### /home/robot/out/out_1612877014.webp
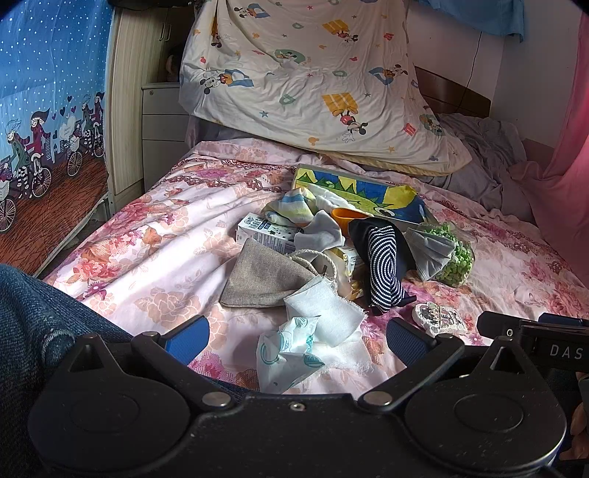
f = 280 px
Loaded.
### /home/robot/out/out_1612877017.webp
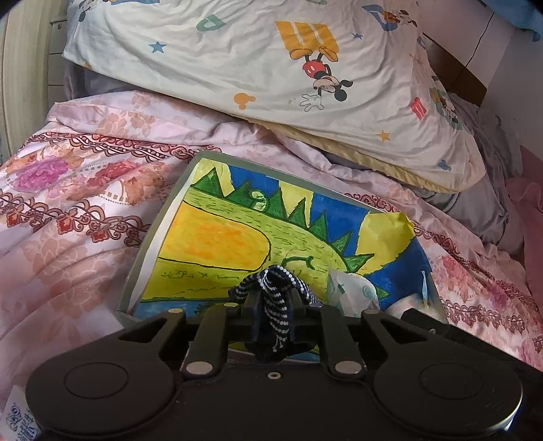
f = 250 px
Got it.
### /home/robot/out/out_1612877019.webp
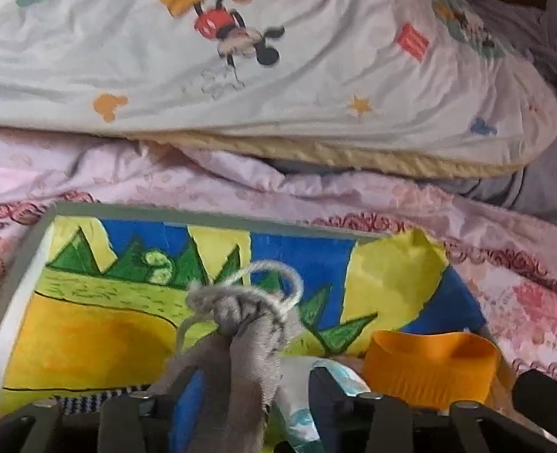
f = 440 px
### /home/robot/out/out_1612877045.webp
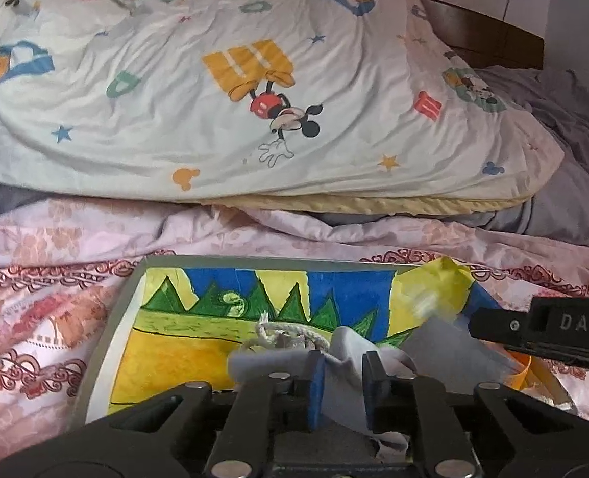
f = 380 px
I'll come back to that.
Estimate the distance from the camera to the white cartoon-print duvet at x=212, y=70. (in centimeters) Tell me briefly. Looks like 47.3 centimetres.
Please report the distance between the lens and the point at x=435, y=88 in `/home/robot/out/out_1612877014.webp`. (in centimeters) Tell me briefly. Estimated at 127.0 centimetres.
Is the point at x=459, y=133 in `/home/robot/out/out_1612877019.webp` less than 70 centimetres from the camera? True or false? true
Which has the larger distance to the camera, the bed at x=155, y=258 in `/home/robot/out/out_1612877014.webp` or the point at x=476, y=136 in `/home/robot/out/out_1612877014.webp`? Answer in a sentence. The point at x=476, y=136 in `/home/robot/out/out_1612877014.webp` is further away.
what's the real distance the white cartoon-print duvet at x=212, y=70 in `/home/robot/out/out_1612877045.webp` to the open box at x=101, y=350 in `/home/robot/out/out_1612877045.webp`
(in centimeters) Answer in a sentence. I get 37.5 centimetres.
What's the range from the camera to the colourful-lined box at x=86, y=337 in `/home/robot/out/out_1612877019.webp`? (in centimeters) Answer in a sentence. The camera is 27.8 centimetres from the colourful-lined box at x=86, y=337 in `/home/robot/out/out_1612877019.webp`.
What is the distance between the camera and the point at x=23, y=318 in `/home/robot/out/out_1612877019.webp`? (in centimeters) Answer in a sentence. I'd estimate 27.3 centimetres.
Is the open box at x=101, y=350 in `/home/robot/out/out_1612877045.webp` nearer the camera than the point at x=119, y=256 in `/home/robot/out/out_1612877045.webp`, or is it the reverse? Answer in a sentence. That's the open box at x=101, y=350 in `/home/robot/out/out_1612877045.webp`.
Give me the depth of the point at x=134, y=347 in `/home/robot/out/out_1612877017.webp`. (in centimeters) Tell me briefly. 6.3 centimetres or so.
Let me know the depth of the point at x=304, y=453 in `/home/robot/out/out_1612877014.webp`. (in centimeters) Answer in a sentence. I'd estimate 4.4 centimetres.
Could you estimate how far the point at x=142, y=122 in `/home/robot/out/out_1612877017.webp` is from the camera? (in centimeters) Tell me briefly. Depth: 34.6 centimetres.
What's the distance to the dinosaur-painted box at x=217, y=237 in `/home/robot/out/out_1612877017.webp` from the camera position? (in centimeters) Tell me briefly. 28.4 centimetres from the camera.
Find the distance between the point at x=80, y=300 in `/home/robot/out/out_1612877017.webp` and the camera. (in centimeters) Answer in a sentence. The camera is 17.0 centimetres from the point at x=80, y=300 in `/home/robot/out/out_1612877017.webp`.
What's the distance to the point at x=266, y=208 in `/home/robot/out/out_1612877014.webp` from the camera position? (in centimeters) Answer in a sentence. I'd estimate 49.0 centimetres.
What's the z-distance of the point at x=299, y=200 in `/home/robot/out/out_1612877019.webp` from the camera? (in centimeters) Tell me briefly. Around 47.3 centimetres.
